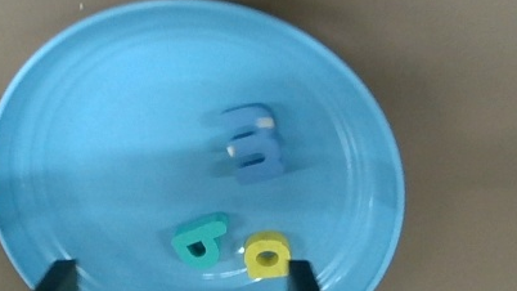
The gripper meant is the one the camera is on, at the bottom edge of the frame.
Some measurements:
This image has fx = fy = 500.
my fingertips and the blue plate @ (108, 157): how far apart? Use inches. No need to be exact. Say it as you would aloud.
four inches

